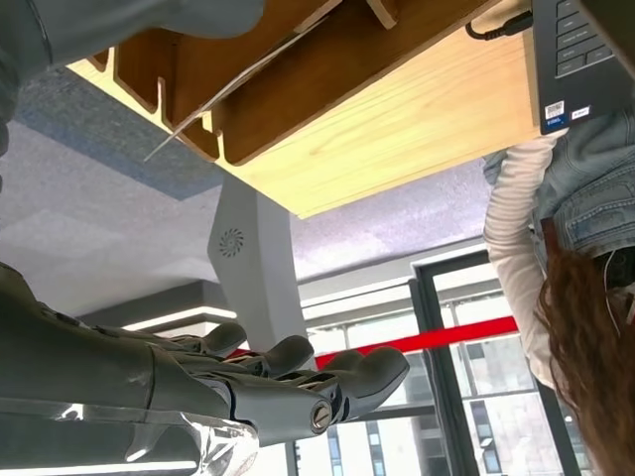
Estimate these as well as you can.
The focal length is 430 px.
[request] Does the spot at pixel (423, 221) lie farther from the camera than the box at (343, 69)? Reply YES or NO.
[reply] YES
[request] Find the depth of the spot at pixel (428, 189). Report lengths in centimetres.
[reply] 239.6 centimetres
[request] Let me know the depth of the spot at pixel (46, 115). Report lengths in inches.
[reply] 55.5 inches
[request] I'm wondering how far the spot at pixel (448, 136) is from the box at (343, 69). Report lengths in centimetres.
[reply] 33.4 centimetres
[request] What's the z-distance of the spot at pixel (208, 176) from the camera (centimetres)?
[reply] 189.8 centimetres
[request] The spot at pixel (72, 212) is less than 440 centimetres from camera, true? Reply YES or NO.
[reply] YES
